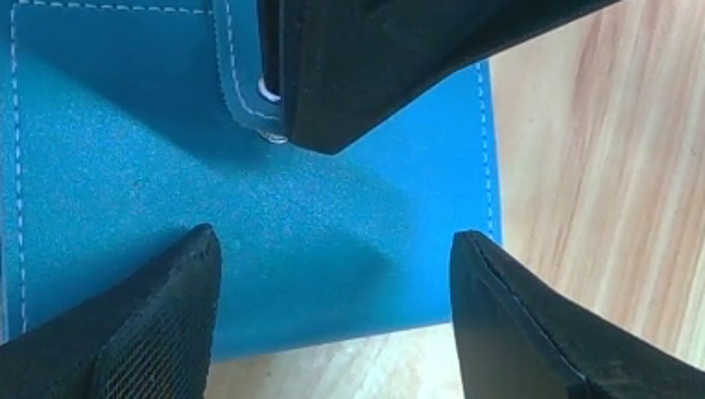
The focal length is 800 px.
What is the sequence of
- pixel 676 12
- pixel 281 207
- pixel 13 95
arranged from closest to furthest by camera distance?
pixel 13 95 → pixel 281 207 → pixel 676 12

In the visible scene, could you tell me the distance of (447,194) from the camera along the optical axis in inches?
6.92

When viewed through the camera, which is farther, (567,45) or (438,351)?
(567,45)

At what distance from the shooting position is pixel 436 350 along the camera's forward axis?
19.7 cm

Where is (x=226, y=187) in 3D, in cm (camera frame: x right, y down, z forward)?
(-2.5, -0.3, 15.4)

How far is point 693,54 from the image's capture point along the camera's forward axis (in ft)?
0.82

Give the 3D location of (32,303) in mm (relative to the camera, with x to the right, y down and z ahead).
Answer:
(-55, 18, 138)

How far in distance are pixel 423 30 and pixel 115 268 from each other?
0.07 m

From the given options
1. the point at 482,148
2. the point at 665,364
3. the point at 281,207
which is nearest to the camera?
the point at 665,364

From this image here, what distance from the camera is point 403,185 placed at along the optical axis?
17.1 cm

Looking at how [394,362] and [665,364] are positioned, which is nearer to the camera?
[665,364]

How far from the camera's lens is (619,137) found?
0.23 meters

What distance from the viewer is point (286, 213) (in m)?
0.16

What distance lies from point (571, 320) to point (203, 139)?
0.264ft

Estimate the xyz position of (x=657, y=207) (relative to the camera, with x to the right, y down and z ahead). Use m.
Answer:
(0.089, 0.002, 0.236)

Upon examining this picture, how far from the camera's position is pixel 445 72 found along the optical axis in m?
0.13

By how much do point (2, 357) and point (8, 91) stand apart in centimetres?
6.6

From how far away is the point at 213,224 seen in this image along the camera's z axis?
0.15 meters

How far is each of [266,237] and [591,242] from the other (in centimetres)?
10.5

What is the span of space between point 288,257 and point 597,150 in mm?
110

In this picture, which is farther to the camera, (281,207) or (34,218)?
(281,207)

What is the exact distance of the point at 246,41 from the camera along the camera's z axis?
0.494 ft

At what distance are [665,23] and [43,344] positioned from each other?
0.22 meters
